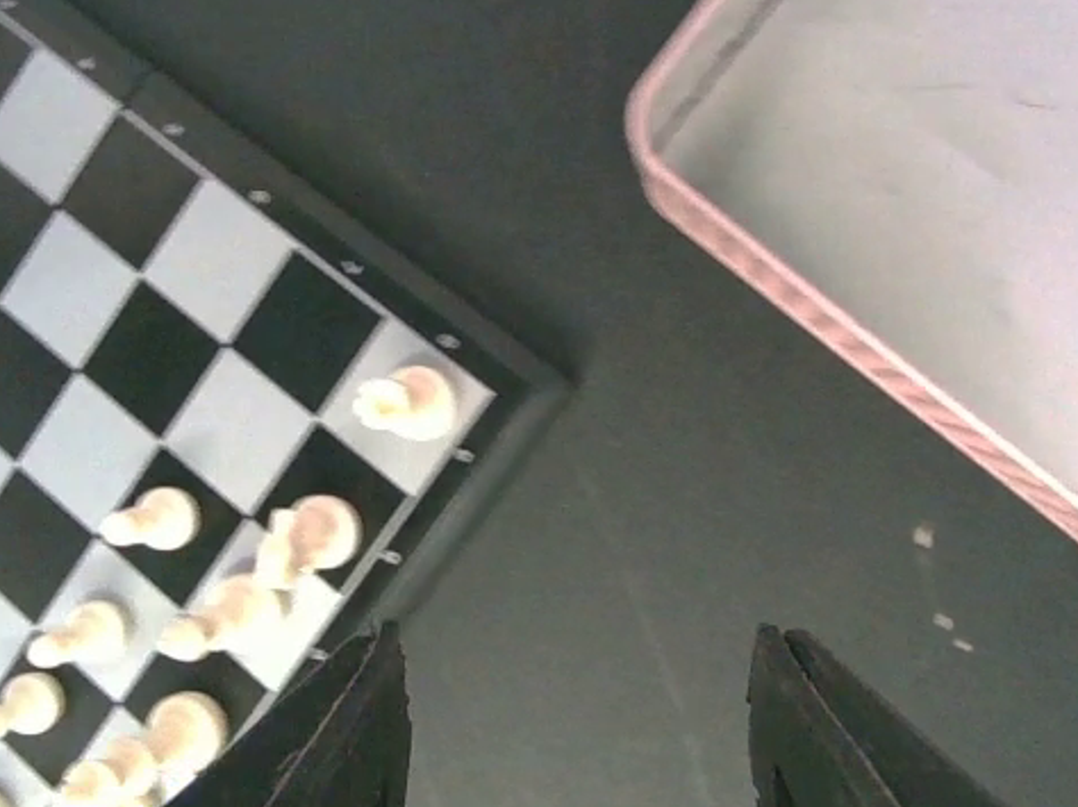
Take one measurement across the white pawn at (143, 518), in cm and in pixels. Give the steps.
Actual size ≈ 2.3 cm
Edge pixels: (105, 518), (198, 518)
Size in pixels = 198 − 105 = 93 px
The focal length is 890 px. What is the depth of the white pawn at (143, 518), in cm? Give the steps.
Depth = focal length × actual size ÷ size in pixels = 890 × 2.3 ÷ 93 = 22.0 cm
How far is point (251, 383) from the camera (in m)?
0.228
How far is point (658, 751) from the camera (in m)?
0.223
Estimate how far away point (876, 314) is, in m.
0.213
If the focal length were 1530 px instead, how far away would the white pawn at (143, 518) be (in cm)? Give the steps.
Depth = focal length × actual size ÷ size in pixels = 1530 × 2.3 ÷ 93 = 37.8 cm
